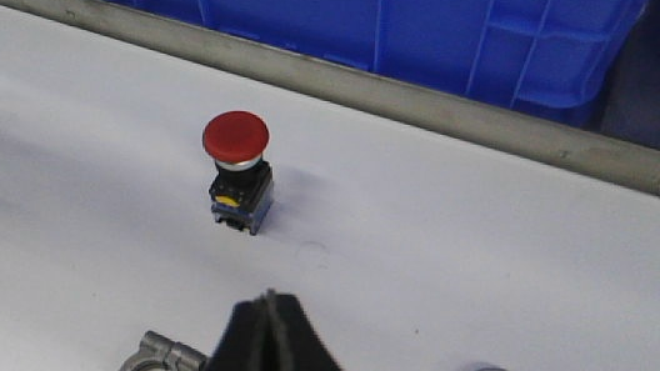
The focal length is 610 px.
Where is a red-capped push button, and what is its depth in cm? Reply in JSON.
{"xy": [236, 135], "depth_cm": 34.8}
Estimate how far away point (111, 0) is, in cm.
50.9
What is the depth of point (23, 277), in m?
0.385
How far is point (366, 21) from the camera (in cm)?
40.3
